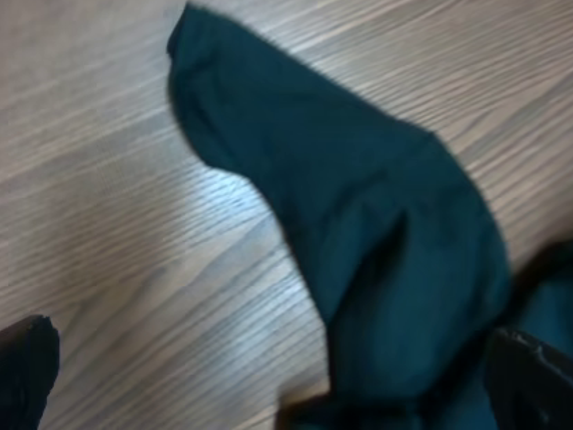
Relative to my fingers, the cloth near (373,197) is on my right.
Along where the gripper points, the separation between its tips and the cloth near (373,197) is 19 cm.
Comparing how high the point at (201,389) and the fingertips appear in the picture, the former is lower.
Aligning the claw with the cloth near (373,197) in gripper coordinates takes 7 cm right and 7 cm down.
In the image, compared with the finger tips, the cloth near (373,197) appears higher.
